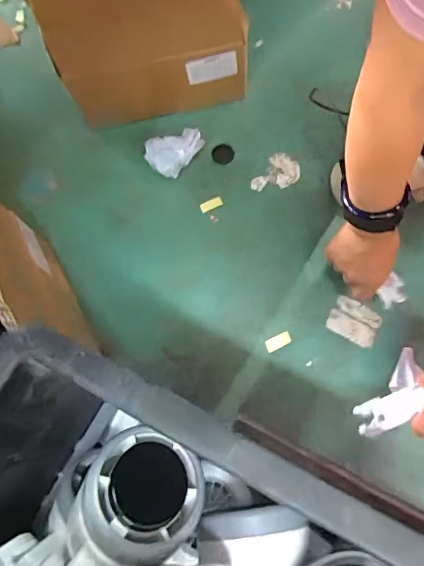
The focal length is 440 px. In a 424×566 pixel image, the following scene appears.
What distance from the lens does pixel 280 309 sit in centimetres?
65.8

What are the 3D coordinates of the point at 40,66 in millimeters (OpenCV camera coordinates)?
(-302, -383, 760)

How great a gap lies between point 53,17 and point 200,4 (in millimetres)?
192

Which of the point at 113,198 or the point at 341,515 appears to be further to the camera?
the point at 113,198

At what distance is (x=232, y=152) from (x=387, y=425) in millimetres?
465

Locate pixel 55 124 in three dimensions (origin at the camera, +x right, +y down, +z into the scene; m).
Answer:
(-0.275, -0.284, 0.782)

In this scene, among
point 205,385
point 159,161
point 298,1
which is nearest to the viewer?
point 205,385

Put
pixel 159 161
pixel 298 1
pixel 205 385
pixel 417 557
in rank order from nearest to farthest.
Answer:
pixel 417 557 < pixel 205 385 < pixel 159 161 < pixel 298 1

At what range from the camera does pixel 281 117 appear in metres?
0.762

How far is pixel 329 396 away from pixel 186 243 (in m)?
0.299

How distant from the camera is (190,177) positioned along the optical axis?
732 millimetres

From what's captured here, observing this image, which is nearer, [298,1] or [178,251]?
[178,251]

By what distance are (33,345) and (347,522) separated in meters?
0.160

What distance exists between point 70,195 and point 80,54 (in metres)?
0.241

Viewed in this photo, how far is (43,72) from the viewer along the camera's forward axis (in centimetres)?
76.4

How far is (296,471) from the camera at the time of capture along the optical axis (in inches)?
8.29

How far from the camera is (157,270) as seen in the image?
2.239ft

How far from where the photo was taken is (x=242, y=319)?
65.8 centimetres

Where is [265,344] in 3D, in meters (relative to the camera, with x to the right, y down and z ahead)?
(0.078, 0.080, 0.645)

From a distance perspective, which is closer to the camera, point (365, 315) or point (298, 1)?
point (365, 315)

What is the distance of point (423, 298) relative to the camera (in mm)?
641

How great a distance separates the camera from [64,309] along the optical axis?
0.631 m

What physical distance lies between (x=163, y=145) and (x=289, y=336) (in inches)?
13.73
